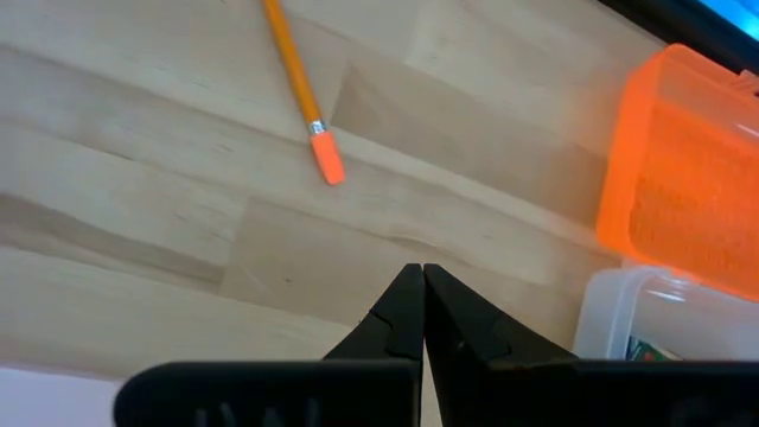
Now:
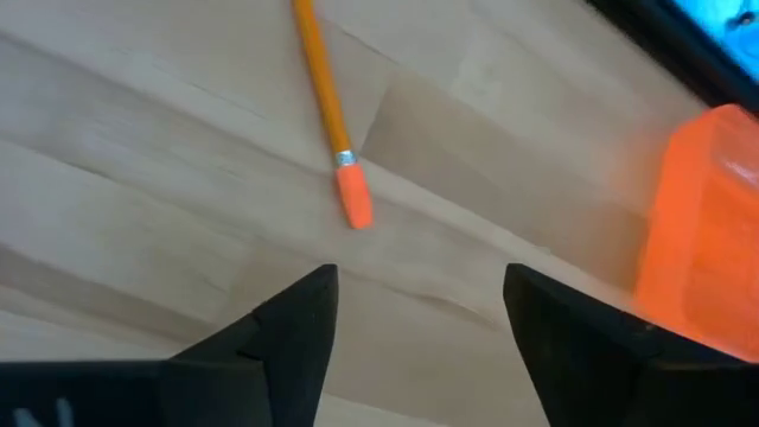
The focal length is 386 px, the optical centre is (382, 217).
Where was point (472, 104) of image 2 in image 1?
[428, 71]
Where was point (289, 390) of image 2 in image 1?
on the gripper
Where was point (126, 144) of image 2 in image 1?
[142, 132]
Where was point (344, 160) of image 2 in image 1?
[316, 129]
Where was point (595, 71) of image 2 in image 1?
[549, 27]
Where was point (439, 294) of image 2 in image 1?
[409, 236]
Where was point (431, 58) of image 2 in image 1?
[387, 34]
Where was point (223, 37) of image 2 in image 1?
[207, 38]
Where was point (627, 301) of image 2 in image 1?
[590, 235]
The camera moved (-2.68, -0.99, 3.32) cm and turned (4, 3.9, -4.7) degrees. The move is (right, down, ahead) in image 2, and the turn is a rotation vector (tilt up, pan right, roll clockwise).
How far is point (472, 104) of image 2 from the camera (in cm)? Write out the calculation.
In image 1: (428, 71)
Lens distortion: small
With the camera's turn undone = (428, 71) rotated by (-4, -3.9, 4.7) degrees = (411, 105)
Parallax in x = 411 − 472 = -61 px
Pixels from centre = 411 − 382 = 29 px
Depth = (focal length × move right − pixels from centre × move ahead) ÷ parallax = (386 × (-2.68) − 29 × 3.32) ÷ (-61) = (-1034.48 − 96.28) ÷ (-61) = -1130.76 ÷ (-61) = 18.5 cm
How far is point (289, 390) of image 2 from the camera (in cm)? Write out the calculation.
In image 1: it moves with the camera, so can't triangulate
Depth by eye ≈ 6.8 cm
